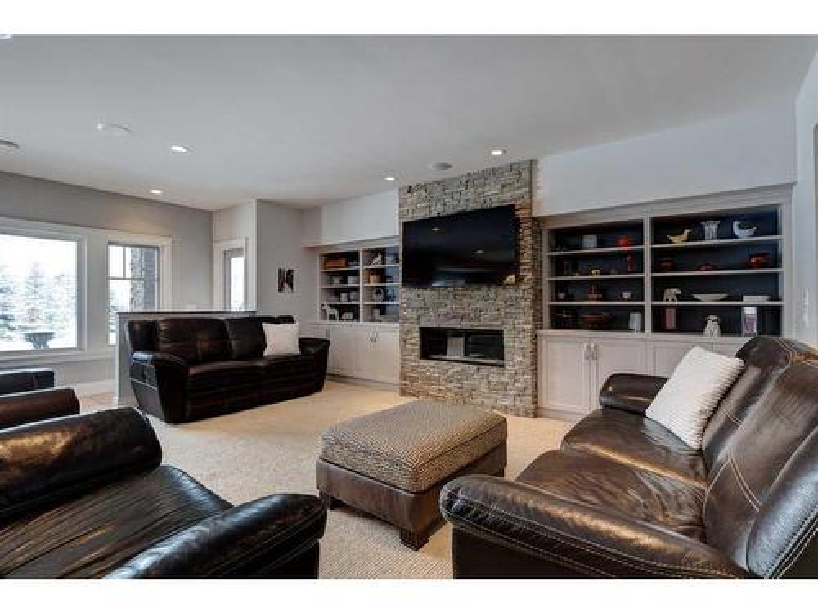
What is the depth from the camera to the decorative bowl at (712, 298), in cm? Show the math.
Edges: (693, 296), (729, 295)
Physical span across the view ≈ 30.0 cm
Apparent span = √((729 − 693)² + (296 − 295)²) = 36 px
Focal length ≈ 400 px
Distance = focal length × physical span / apparent span = 400 × 30.0 / 36 = 333.3 cm
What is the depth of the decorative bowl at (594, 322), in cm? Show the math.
Edges: (579, 321), (613, 321)
Physical span across the view ≈ 32.9 cm
Apparent span = 613 − 579 = 34 px
Distance = focal length × physical span / apparent span = 400 × 32.9 / 34 = 387.1 cm
